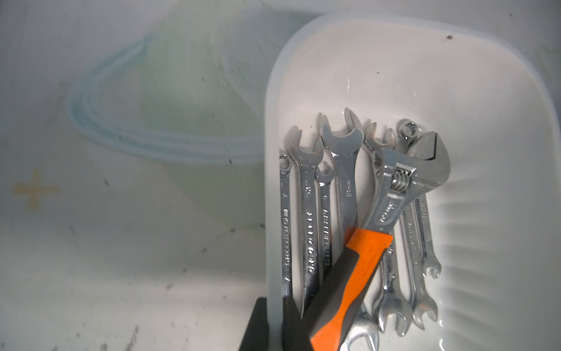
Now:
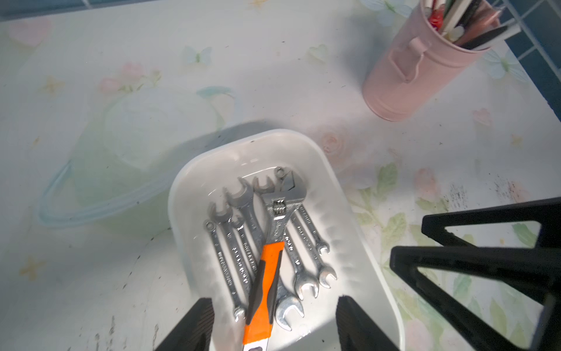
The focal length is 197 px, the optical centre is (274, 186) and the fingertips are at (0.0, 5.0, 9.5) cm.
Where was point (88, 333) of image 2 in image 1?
[91, 337]
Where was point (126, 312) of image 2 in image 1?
[159, 329]
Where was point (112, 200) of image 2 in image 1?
[193, 137]
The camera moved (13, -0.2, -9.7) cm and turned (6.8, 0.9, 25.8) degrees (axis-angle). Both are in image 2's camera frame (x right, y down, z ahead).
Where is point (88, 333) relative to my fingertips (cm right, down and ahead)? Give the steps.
In image 1: (91, 337)
Lens distortion: small
Corrected for the turn = (91, 337) rotated by (-6.8, -0.9, -25.8) degrees = (163, 459)
Disparity in y = 459 - 333 = 126 px
Pixels from centre = 459 - 186 = 273 px
Depth = (focal length * move down - pixels from centre * move ahead) / disparity = (197 * (-0.2) - 273 * (-9.7)) / 126 = (-39.4 - (-2648.1)) / 126 = 2608.7 / 126 = 20.7 cm
Right of the camera ~ -19.7 cm
Down from the camera ~ 14.5 cm
Offset = (right, down, depth) - fingertips = (-19.7, 14.5, 20.7) - (0.0, 5.0, 9.5) = (-19.7, 9.5, 11.2) cm
Would the fingertips close on that exact spot? no
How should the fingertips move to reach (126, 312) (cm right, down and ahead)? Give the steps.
In image 1: (159, 329)
Lens distortion: small
Corrected for the turn = (159, 329) rotated by (-6.8, -0.9, -25.8) degrees = (230, 412)
Disparity in x = 230 - 126 = 104 px
Pixels from centre = 230 - 274 = -44 px
Depth = (focal length * move right - pixels from centre * move ahead) / disparity = (197 * 13 - (-44) * (-9.7)) / 104 = (2561 - 426.8) / 104 = 2134.2 / 104 = 20.5 cm
Right of the camera ~ -15.5 cm
Down from the camera ~ 12.3 cm
Offset = (right, down, depth) - fingertips = (-15.5, 12.3, 20.5) - (0.0, 5.0, 9.5) = (-15.5, 7.3, 11.0) cm
Would the fingertips close on that exact spot? no
